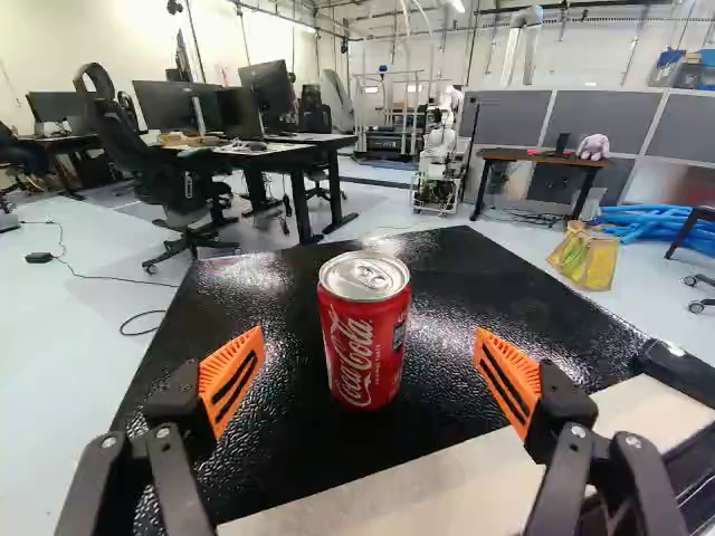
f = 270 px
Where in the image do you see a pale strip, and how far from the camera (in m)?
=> x=447, y=490, 0.15 metres
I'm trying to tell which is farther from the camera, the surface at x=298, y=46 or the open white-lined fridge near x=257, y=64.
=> Not in this picture
